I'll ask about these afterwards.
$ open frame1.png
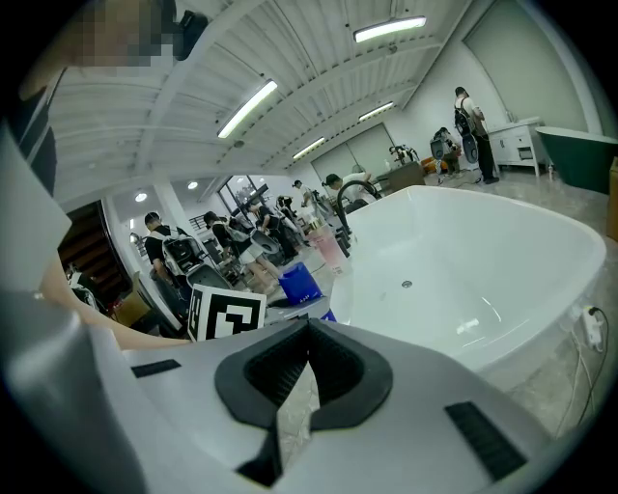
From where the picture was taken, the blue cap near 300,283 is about 0.2 m away.
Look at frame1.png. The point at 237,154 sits 2.9 m from the camera.
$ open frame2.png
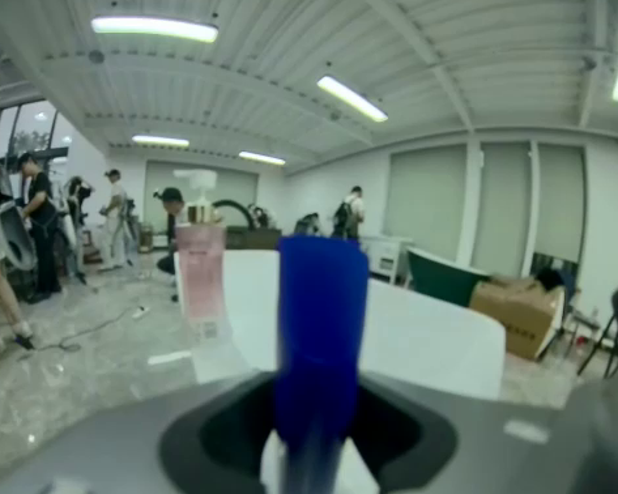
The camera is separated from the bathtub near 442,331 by 0.5 m.
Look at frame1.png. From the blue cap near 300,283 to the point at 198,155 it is 3.4 m.
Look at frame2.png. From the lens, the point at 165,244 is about 4.5 m away.
